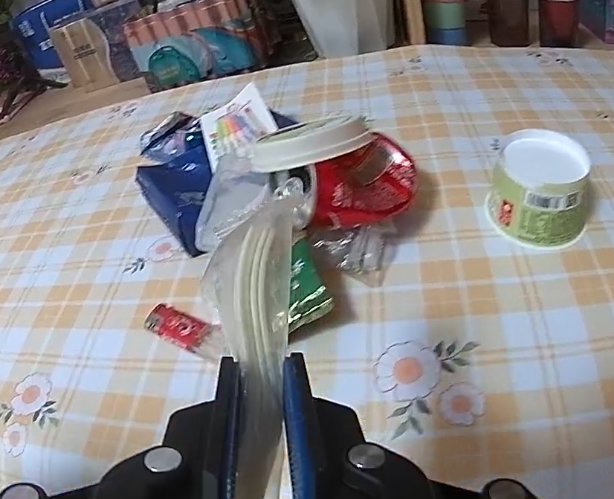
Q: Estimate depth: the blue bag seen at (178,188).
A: I'd say 38.1 centimeters.
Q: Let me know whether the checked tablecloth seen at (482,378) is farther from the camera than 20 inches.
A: no
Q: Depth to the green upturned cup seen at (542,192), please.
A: Roughly 27.7 centimeters from the viewpoint.
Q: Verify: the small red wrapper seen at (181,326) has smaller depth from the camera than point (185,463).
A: no
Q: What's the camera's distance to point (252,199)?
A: Around 34.1 centimeters.
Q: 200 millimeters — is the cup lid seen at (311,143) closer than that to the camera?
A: no
